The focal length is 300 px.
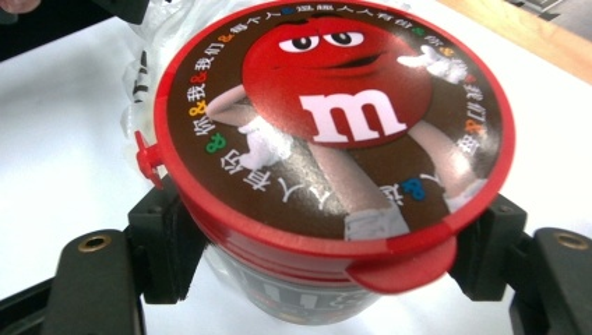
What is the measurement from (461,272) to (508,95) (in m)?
0.248

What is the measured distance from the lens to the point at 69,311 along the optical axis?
0.154 ft

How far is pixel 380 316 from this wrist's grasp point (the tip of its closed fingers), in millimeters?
118

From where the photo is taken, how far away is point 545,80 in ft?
0.868

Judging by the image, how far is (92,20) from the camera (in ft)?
1.275

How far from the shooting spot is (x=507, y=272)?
70mm

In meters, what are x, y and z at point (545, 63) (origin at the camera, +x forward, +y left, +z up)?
(0.275, -0.228, 0.095)

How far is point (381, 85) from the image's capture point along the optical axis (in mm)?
63

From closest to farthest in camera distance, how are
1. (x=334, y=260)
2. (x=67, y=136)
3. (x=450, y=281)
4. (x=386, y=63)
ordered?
(x=334, y=260) < (x=386, y=63) < (x=450, y=281) < (x=67, y=136)

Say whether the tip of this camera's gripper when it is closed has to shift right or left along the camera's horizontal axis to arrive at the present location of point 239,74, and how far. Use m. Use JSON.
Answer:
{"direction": "left", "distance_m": 0.021}

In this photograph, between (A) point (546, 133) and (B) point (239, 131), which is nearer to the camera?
(B) point (239, 131)

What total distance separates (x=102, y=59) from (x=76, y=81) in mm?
39

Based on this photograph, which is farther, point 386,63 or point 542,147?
point 542,147

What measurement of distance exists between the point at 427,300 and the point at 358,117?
0.560 feet

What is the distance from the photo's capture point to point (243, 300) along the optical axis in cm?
19.6

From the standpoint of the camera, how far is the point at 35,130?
0.299 meters

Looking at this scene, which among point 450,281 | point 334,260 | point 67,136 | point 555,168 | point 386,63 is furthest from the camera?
point 67,136

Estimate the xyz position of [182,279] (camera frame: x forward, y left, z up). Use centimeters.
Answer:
(7.6, 2.9, -2.8)

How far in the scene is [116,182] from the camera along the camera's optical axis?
258 mm

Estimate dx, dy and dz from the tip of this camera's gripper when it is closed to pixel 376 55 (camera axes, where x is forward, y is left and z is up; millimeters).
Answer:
(-44, -9, 32)

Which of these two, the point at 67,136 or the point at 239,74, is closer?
the point at 239,74

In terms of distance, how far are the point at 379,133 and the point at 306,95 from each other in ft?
0.054

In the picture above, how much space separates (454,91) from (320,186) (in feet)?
0.122

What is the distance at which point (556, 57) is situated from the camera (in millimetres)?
303

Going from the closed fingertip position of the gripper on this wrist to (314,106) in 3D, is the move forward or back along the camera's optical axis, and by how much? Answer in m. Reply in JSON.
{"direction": "back", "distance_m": 0.052}

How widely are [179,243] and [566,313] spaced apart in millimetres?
76

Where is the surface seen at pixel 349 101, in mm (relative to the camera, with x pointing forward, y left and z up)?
(61, -11, 13)
